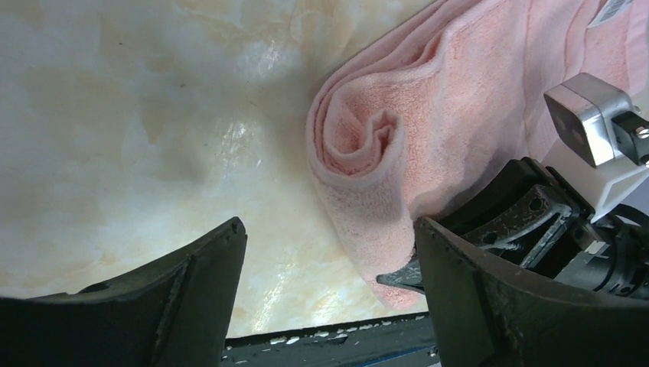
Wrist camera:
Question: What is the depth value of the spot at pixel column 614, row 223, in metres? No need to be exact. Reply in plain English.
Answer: The range from the camera to the spot at pixel column 614, row 223 is 0.21 metres.

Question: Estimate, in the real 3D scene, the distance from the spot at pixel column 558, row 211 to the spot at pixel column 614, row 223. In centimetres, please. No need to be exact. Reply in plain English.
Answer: The distance separating the spot at pixel column 558, row 211 and the spot at pixel column 614, row 223 is roughly 6 centimetres.

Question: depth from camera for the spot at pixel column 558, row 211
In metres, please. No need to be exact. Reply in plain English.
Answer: The spot at pixel column 558, row 211 has a depth from the camera of 0.18 metres.

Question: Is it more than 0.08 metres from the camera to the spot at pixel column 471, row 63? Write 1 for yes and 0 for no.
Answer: 1

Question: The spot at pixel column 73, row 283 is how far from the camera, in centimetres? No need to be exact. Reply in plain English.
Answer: In this image, the depth of the spot at pixel column 73, row 283 is roughly 15 centimetres.

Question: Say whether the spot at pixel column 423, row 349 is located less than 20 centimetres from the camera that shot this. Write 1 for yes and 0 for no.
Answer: 0

